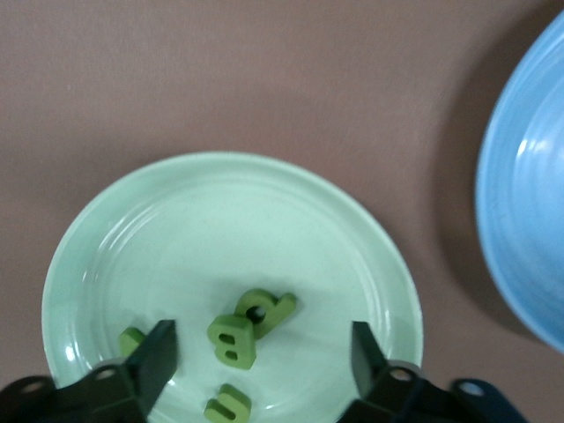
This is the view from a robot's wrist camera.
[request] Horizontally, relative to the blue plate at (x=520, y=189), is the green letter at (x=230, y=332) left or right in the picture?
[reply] left
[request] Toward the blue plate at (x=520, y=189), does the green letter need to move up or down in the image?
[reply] up
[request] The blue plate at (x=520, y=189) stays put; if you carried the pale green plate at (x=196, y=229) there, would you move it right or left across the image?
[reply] right
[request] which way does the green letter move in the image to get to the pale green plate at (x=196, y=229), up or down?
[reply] up
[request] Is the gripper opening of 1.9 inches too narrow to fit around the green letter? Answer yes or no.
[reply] No
